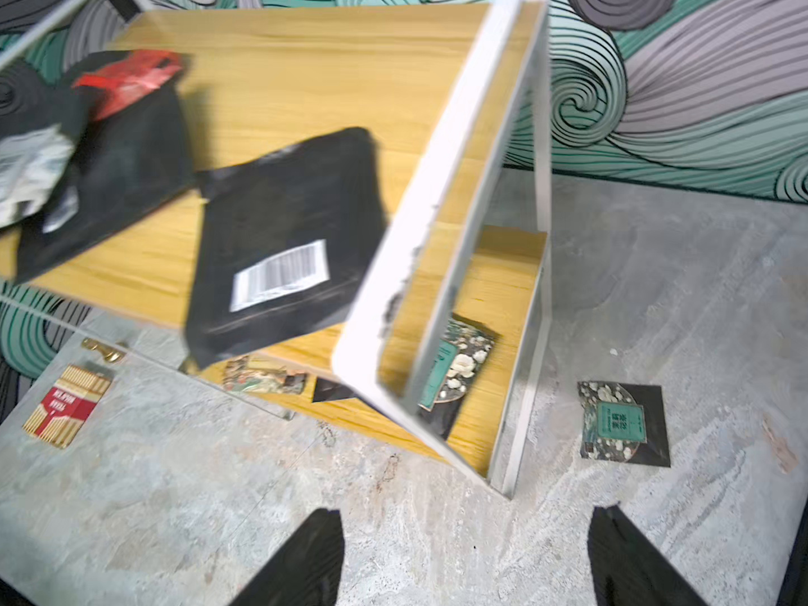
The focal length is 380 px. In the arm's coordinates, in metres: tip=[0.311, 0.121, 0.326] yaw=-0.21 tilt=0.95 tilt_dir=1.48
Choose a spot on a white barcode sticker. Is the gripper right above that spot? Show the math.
White barcode sticker: pixel (285, 274)
Going straight down, the gripper lands at: (514, 523)
Offset right in the picture ~ -0.061 m
Offset up in the picture ~ 0.072 m
Picture right, in the arm's axes = (cos(yaw), sin(yaw)) = (cos(-0.21), sin(-0.21)) = (0.978, -0.208)
Picture up, in the arm's axes = (-sin(yaw), cos(yaw)) = (0.208, 0.978)
Move = offset right * picture right + offset up * picture up = -0.061 * (0.978, -0.208) + 0.072 * (0.208, 0.978) = (-0.045, 0.083) m
New position = tip + move = (0.311, 0.121) + (-0.045, 0.083) = (0.266, 0.204) m
Length of the move = sqrt((-0.045)**2 + 0.083**2) = 0.094 m
Lined up (within 0.02 m)? 0.094 >= 0.02, so no
